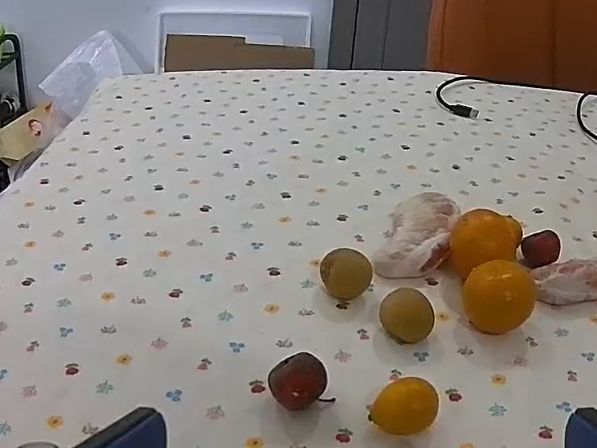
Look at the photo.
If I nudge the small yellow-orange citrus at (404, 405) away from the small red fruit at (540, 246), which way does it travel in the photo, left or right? left
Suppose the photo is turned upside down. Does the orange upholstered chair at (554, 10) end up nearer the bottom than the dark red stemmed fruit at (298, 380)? yes
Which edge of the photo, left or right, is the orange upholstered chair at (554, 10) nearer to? right
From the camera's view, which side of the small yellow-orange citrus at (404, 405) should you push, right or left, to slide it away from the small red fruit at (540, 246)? right
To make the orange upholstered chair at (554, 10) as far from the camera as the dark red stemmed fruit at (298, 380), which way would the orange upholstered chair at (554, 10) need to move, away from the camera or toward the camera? toward the camera
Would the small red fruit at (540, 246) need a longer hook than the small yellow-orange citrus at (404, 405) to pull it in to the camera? yes
